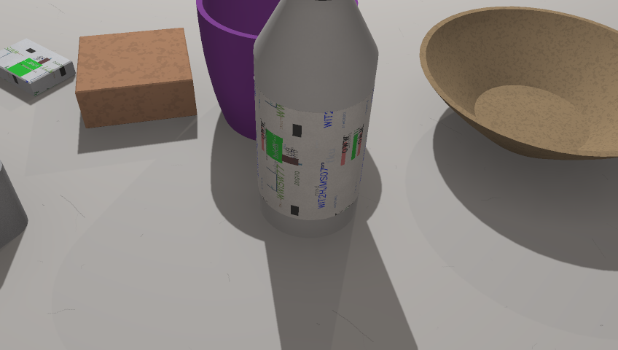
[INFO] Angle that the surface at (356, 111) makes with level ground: 90°
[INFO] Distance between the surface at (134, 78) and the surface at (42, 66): 0.09 m
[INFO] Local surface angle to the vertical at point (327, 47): 29°
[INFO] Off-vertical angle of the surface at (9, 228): 0°
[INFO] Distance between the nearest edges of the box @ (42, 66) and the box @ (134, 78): 0.01 m
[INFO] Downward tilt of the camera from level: 44°
